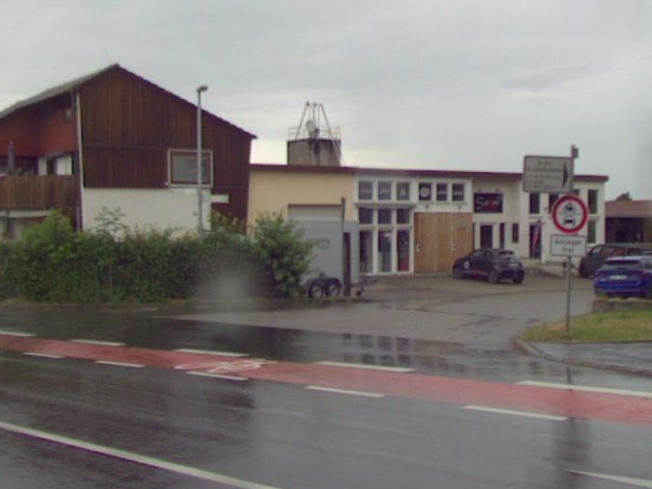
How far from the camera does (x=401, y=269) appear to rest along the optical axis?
45475 mm

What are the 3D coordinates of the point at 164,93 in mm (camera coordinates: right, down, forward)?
(-6491, -5828, 37808)

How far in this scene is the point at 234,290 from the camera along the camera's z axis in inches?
1087

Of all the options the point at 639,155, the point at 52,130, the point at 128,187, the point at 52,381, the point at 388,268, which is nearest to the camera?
the point at 639,155

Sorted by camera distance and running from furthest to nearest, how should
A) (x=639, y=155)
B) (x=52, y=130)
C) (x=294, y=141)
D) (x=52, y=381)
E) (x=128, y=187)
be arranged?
(x=294, y=141)
(x=52, y=130)
(x=128, y=187)
(x=52, y=381)
(x=639, y=155)

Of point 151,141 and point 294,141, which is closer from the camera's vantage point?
point 151,141

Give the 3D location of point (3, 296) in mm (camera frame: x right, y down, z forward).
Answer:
(-9039, 1403, 26539)

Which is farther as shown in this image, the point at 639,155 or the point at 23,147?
the point at 23,147

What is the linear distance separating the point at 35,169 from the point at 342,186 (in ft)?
46.2

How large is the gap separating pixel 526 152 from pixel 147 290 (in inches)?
593

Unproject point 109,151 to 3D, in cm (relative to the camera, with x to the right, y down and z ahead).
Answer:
(-841, -348, 3682)

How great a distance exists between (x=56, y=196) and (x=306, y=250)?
13.0 meters

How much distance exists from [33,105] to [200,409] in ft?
60.4

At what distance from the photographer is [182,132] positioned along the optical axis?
3838cm

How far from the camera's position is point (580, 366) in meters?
11.6

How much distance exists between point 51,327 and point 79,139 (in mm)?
11609

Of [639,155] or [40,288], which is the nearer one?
[639,155]

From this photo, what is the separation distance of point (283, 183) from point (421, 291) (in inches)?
299

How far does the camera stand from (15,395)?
26.5m

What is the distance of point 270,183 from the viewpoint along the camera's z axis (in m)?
41.0

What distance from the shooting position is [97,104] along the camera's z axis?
36.5 m

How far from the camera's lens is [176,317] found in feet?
89.2

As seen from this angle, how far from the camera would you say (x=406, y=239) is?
45.2 meters
